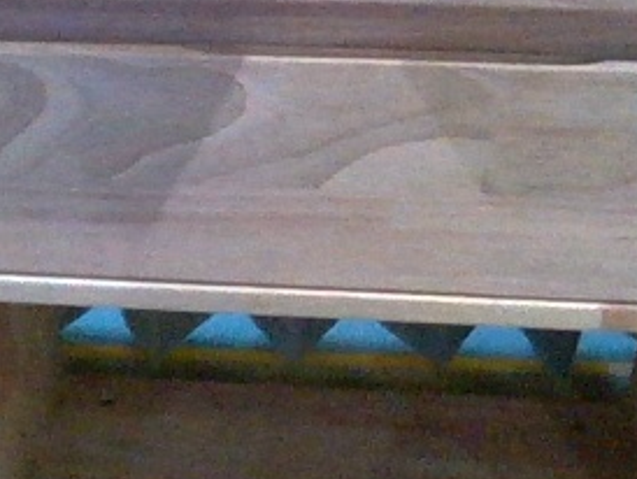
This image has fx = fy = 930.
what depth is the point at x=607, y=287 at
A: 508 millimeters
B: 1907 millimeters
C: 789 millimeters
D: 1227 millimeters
A
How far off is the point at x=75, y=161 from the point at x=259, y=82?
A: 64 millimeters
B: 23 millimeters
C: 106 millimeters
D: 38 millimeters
C
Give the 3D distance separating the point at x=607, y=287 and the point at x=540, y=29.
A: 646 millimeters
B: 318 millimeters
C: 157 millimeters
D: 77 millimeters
C
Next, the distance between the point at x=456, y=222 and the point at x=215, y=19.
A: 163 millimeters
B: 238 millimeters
A
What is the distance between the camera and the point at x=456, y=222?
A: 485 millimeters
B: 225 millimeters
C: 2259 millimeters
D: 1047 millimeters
A
